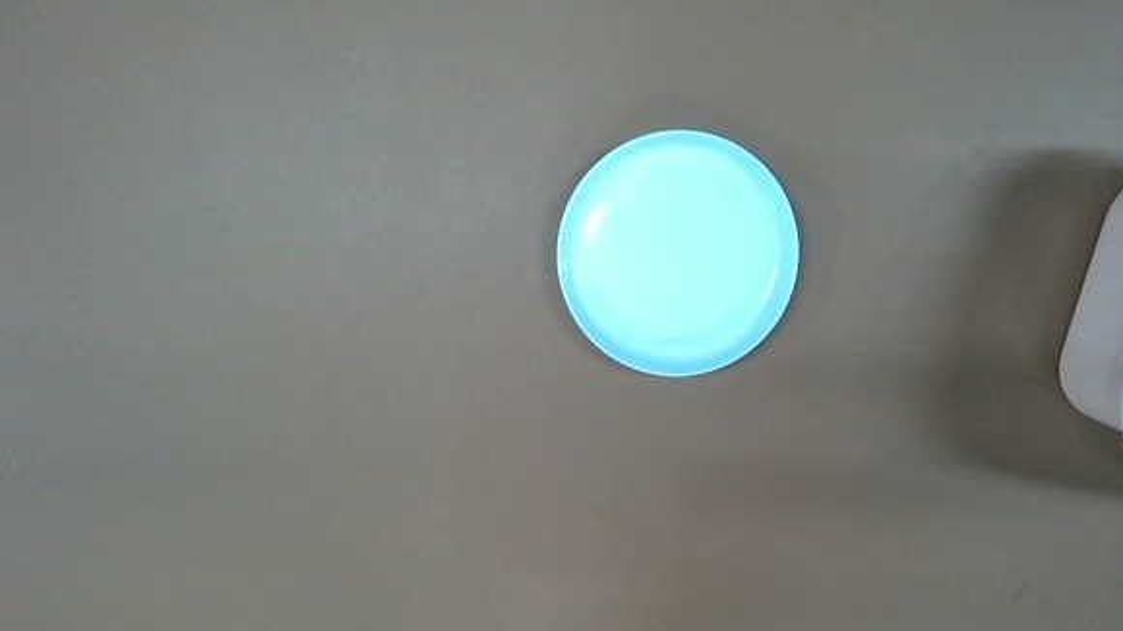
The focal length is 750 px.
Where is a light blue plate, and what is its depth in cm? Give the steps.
Position in the image: (678, 229)
Edges: (678, 130), (678, 376)
Apparent span = 376 − 130 = 246 px
Actual span ≈ 18.6 cm
Distance = focal length × actual span / apparent span = 750 × 18.6 / 246 = 56.7 cm
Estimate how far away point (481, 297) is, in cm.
60.7
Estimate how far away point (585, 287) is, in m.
0.594
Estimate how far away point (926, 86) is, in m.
0.560
